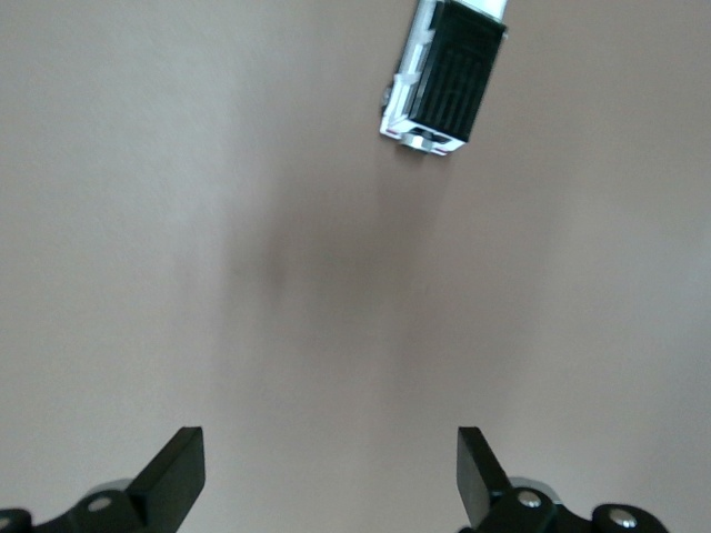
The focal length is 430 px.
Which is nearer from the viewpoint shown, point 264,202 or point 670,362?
point 264,202

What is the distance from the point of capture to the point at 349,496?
0.359 m

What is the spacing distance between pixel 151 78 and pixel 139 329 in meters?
0.161

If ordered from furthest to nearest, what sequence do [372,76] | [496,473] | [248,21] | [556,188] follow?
1. [556,188]
2. [372,76]
3. [248,21]
4. [496,473]

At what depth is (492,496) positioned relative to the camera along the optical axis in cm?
11.1

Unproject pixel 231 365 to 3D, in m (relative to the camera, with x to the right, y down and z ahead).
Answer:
(-0.092, 0.068, 0.310)

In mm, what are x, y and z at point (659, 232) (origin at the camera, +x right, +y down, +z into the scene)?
(257, -33, 366)

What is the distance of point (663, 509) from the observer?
44.9cm

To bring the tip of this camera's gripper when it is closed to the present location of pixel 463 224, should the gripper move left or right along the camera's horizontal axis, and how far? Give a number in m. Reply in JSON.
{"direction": "right", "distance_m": 0.089}

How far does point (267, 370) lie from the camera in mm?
317

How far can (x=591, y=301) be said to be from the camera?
36.8 cm

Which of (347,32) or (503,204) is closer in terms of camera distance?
(347,32)

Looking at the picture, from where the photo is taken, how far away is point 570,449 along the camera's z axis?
40.2 cm

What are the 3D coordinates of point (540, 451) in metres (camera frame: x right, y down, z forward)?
(0.168, 0.166, 0.395)

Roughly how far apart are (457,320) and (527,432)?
137mm

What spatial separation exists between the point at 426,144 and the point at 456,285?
11.2cm

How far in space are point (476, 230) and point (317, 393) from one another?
174 mm

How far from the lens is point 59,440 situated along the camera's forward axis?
29.4 centimetres

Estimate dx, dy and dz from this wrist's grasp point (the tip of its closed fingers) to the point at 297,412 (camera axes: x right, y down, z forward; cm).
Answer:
(-3.7, 4.6, 16.6)

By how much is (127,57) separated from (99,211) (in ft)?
0.308

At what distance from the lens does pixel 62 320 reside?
0.277 meters

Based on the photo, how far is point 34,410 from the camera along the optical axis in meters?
0.286

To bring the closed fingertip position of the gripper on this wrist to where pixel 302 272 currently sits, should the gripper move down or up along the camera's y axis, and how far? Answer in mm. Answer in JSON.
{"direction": "up", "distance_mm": 61}

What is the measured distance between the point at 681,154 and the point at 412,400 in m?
0.300

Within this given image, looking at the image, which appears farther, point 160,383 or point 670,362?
point 670,362

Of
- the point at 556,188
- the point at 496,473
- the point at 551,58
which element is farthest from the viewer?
the point at 556,188

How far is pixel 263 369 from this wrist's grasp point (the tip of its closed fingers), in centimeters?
16.3
